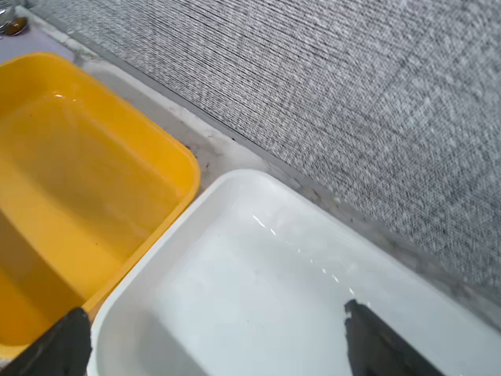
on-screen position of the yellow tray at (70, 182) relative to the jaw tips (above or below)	Above.
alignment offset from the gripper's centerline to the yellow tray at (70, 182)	Left: 21.0 cm, then down: 8.8 cm.
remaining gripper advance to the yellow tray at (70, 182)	26.5 cm.
